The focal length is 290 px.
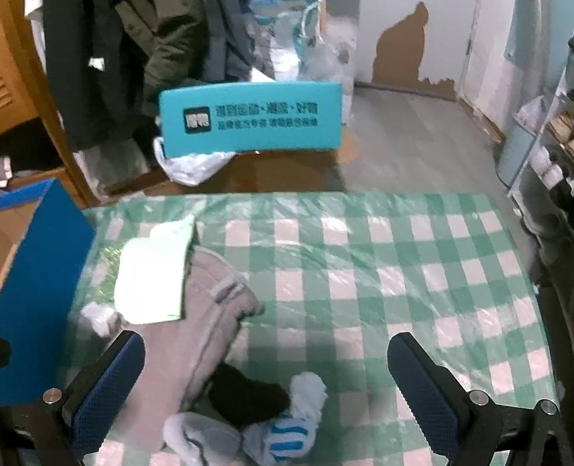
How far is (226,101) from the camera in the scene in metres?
0.490

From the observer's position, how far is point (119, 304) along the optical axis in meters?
0.240

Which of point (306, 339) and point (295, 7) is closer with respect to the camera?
point (306, 339)

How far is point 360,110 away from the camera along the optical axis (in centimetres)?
132.7

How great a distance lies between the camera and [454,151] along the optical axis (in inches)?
44.65

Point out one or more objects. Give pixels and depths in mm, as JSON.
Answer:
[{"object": "green-checked worktop", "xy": [396, 278], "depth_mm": 326}]

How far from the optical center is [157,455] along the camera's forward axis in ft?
0.632

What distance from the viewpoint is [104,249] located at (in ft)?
0.936

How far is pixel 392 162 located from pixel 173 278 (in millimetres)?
1008

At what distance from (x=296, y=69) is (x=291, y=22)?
9.9 cm

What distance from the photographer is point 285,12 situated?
1.390 ft

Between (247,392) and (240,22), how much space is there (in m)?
0.542

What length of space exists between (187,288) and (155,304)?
0.034 m

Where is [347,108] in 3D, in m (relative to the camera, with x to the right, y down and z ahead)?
(0.265, -0.535, 1.155)

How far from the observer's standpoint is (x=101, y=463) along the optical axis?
0.172m

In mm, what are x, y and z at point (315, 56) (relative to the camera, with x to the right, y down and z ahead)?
(61, -352, 502)

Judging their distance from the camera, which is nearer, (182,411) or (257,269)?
(182,411)

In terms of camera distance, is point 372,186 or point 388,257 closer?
point 388,257
